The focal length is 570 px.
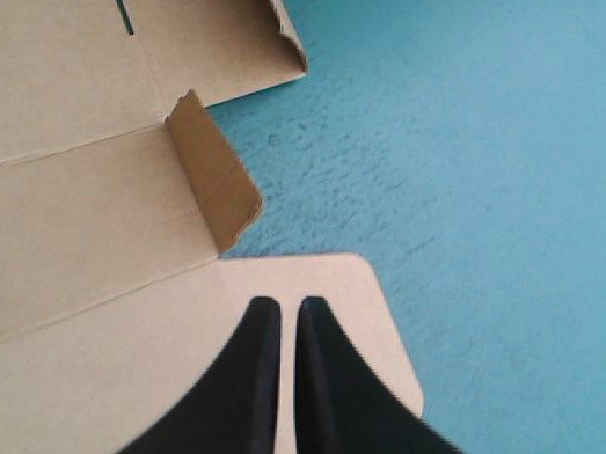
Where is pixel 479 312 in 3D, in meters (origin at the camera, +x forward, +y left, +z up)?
(0.424, -0.126, -0.061)

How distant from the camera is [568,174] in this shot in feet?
1.51

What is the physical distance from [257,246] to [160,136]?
0.10m

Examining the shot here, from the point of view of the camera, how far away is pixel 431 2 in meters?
0.44

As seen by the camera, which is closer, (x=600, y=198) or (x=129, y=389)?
(x=129, y=389)

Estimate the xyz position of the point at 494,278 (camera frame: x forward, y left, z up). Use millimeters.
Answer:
(430, -140, -37)

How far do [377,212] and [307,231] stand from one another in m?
0.05

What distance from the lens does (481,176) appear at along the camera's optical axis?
437 mm

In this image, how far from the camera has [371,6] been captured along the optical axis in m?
0.42

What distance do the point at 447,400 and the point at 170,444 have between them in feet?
1.22

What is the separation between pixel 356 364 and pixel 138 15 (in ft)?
1.13

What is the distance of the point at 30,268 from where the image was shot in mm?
337

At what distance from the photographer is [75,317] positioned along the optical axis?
1.123 ft

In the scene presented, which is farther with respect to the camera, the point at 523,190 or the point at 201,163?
the point at 523,190

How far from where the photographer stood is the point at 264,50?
397 mm

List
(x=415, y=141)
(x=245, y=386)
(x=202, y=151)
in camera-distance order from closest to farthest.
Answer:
(x=245, y=386) → (x=202, y=151) → (x=415, y=141)

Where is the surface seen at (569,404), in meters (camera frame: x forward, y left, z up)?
(0.437, -0.193, -0.128)

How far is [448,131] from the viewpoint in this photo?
433mm

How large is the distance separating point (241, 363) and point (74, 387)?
286 millimetres

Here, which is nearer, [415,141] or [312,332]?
[312,332]

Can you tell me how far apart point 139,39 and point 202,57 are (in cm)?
4.2

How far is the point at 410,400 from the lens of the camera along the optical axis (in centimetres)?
40.2

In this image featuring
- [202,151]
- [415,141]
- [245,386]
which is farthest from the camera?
[415,141]
